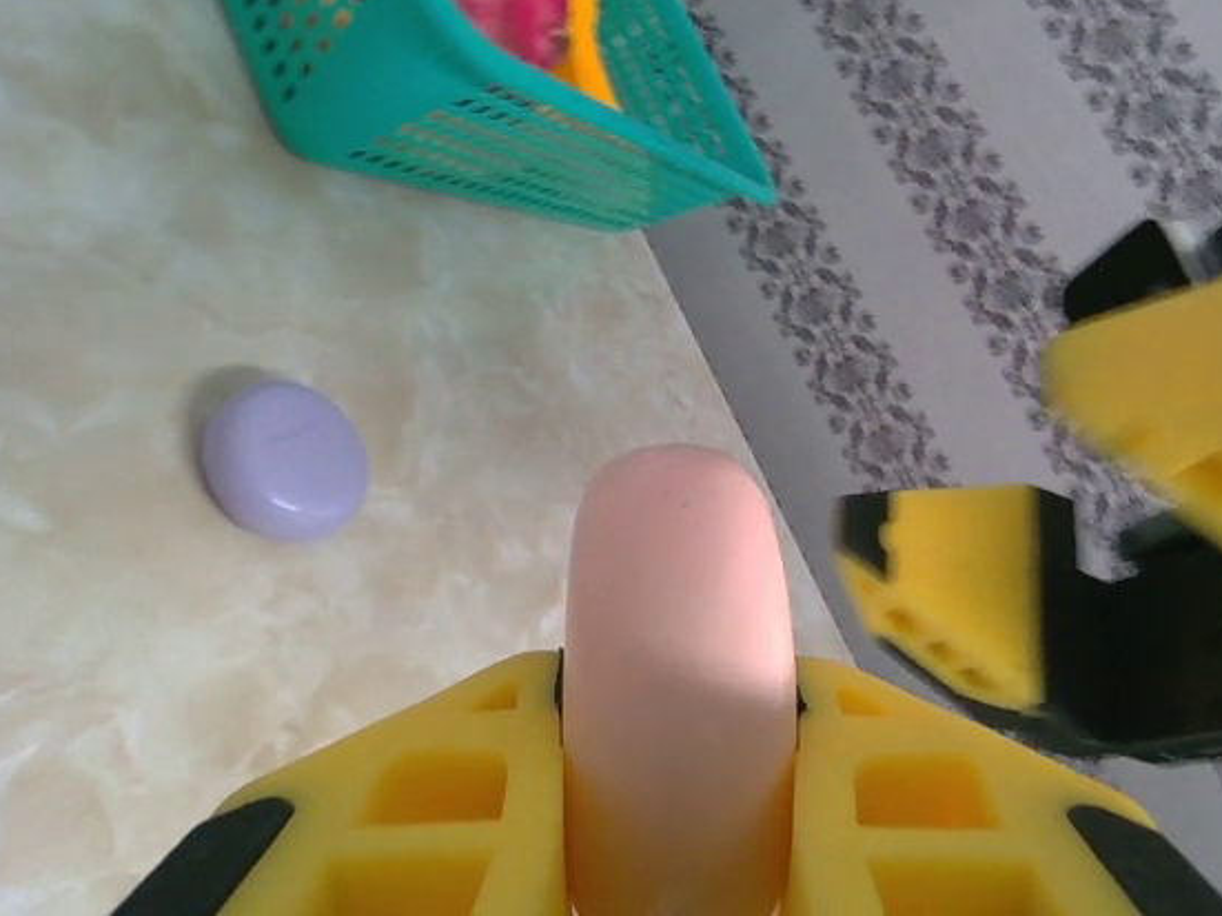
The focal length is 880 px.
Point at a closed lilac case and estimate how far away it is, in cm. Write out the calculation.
Location: (282, 458)
Edge pixels: (225, 404), (344, 523)
Apparent span = √((344 - 225)² + (523 - 404)²) = 168 px
True span ≈ 4.7 cm
Depth = focal length · true span / apparent span = 880 · 4.7 / 168 = 24.6 cm
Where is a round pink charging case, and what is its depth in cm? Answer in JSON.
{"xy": [673, 628], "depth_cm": 7.1}
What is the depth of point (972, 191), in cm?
63.1
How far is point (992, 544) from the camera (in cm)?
21.8
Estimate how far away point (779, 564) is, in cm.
7.9
